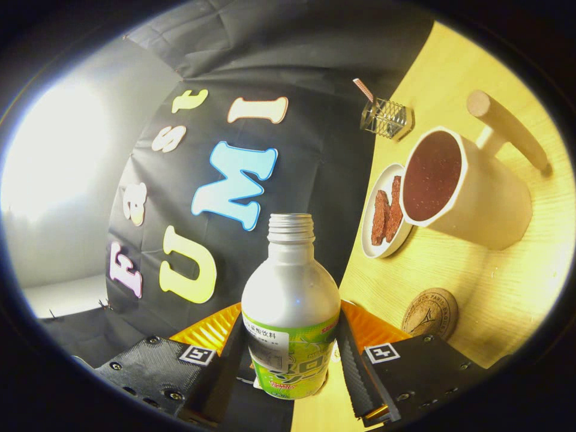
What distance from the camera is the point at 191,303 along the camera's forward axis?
649 mm

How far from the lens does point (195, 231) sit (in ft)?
2.233

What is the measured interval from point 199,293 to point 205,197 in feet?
1.373

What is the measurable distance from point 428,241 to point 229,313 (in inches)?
9.37

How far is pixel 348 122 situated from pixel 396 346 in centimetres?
78.1

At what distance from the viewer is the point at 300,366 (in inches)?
3.53

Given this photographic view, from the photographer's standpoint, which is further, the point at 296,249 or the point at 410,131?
the point at 410,131

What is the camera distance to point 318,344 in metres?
0.091

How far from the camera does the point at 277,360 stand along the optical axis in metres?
0.090

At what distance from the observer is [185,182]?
0.721m

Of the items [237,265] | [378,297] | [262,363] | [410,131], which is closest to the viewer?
[262,363]

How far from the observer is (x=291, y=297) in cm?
9.3

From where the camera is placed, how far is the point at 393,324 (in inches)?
7.75

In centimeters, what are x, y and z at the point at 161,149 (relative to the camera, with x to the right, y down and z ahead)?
(-63.6, -38.9, 78.7)

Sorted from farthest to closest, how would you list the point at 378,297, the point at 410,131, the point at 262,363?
the point at 410,131 > the point at 378,297 > the point at 262,363

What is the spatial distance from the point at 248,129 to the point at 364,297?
0.755 meters

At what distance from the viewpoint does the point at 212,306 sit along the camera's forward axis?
0.632 metres

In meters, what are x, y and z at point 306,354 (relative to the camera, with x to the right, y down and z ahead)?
(0.011, 0.095, 0.089)

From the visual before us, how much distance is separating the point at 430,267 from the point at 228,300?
65.1 centimetres

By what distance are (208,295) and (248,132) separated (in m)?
0.736

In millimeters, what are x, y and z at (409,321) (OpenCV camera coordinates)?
(144, 141, 167)

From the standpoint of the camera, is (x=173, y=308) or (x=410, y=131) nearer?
(x=410, y=131)

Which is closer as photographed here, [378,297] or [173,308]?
[378,297]
